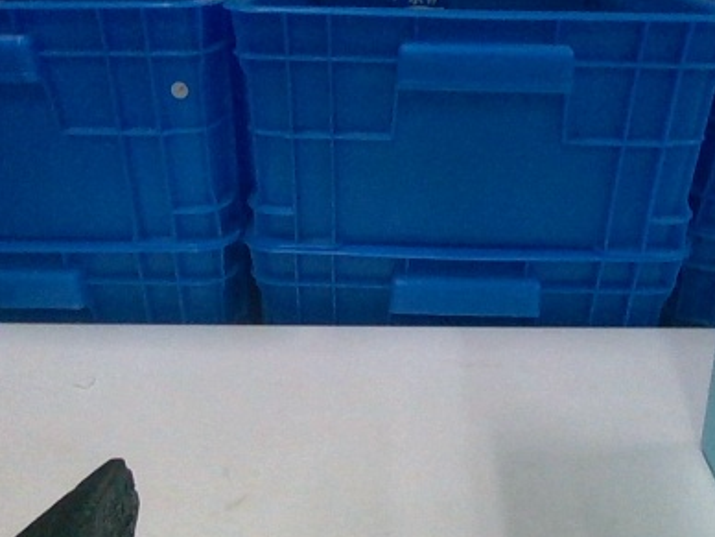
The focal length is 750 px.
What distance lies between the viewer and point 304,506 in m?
0.38

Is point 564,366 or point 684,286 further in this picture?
point 684,286

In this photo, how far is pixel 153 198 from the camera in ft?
1.68

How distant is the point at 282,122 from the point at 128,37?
0.10 meters

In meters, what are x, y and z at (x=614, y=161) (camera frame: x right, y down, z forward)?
(0.169, -0.070, 0.488)

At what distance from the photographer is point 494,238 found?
52.1 cm

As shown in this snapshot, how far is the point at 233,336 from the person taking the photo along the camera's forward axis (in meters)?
0.52

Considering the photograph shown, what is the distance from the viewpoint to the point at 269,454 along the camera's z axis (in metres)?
0.41

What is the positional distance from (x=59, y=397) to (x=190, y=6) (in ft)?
0.82

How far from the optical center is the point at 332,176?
50.2cm

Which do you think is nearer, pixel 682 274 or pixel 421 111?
pixel 421 111

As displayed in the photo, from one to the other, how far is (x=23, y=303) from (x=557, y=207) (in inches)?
15.01

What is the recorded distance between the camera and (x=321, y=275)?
53.9 centimetres

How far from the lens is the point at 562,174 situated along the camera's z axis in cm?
49.5

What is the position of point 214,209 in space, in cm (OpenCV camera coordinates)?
(-9.7, -4.0, 51.8)

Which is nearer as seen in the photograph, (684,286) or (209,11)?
(209,11)

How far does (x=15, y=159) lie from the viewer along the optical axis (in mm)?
501

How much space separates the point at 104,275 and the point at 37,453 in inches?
6.08

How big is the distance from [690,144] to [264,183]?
0.28 metres

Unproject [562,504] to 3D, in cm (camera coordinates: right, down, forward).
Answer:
(10.6, 12.2, 37.4)

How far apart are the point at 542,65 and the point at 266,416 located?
10.48 inches
